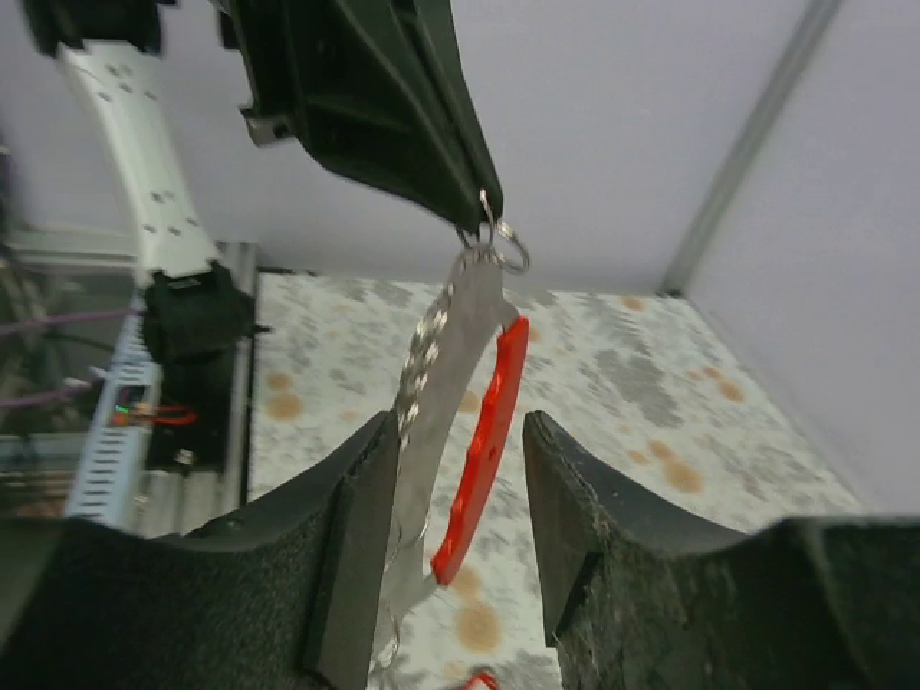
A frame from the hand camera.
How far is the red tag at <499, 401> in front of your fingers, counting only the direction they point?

2.7 centimeters.

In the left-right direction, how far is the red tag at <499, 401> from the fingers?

1.2 centimeters to the right.

